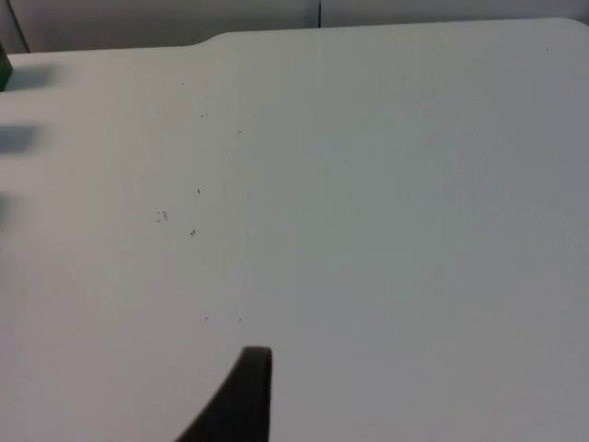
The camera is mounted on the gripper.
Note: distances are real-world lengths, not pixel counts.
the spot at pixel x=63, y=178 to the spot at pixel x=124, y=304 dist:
18.0 cm
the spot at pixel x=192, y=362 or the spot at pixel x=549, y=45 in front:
the spot at pixel x=192, y=362
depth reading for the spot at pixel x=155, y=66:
70.0 cm
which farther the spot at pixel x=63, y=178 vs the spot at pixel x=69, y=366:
the spot at pixel x=63, y=178
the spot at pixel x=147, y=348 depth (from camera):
43.7 cm
